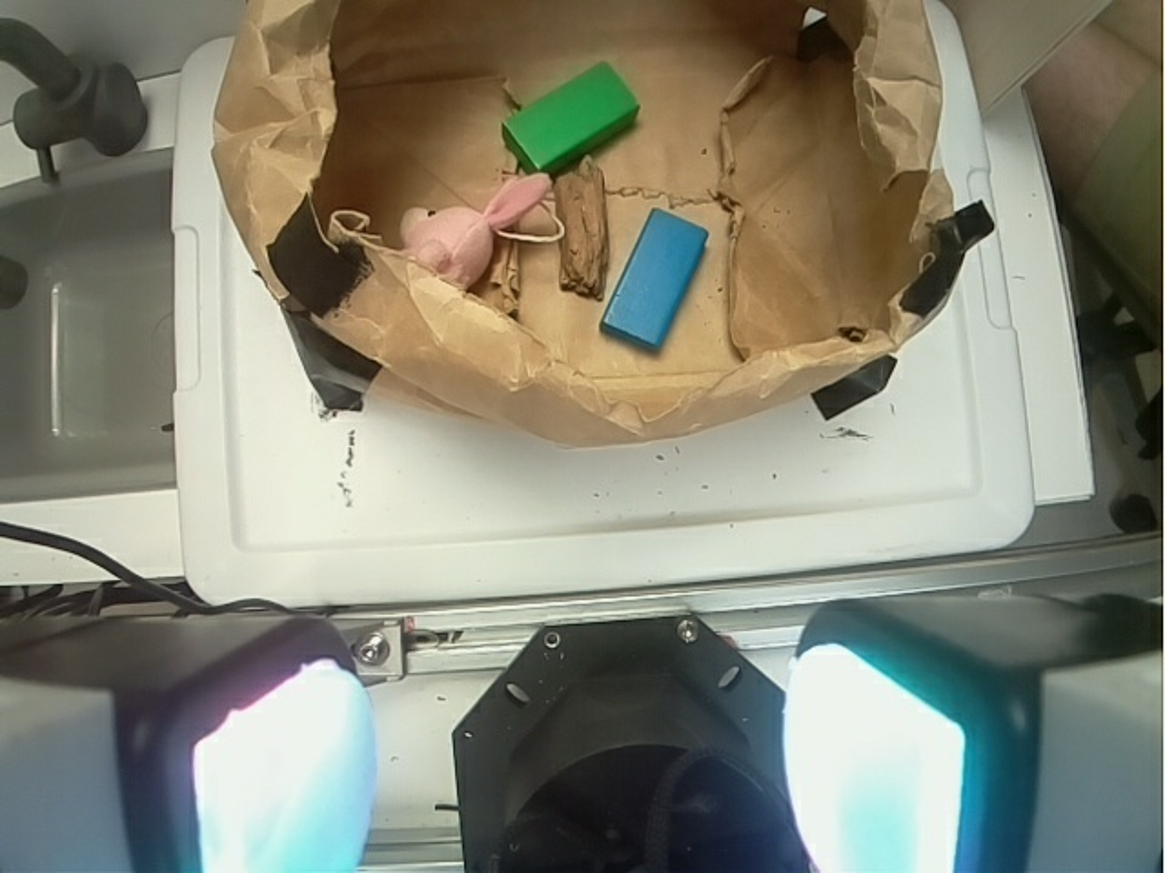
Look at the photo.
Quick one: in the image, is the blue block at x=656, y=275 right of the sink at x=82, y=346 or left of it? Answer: right
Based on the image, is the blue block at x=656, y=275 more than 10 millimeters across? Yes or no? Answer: Yes
